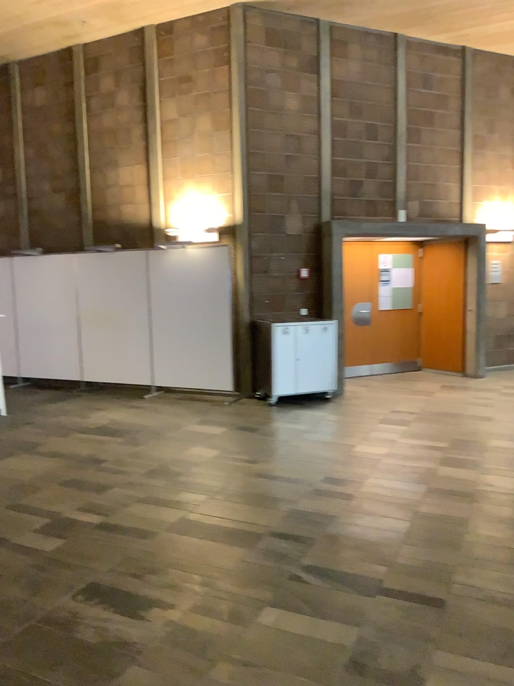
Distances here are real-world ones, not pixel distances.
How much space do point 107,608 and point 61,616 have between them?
7.9 inches

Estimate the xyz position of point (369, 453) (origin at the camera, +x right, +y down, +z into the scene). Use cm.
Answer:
(95, 95, 488)

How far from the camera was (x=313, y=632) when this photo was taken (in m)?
2.44

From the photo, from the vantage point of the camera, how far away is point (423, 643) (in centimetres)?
235

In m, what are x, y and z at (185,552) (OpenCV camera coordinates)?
(-0.41, 1.17, 3.18)

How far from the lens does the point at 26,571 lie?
302cm

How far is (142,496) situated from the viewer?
4031 millimetres

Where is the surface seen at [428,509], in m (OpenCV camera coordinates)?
(1.10, 1.08, 3.68)

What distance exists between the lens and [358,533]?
3.37 m

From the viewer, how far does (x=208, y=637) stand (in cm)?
241

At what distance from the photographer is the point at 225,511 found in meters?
3.72

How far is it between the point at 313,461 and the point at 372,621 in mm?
2230

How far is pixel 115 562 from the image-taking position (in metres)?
3.08

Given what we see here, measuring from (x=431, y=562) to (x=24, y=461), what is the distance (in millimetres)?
3475

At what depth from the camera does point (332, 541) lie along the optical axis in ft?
10.7
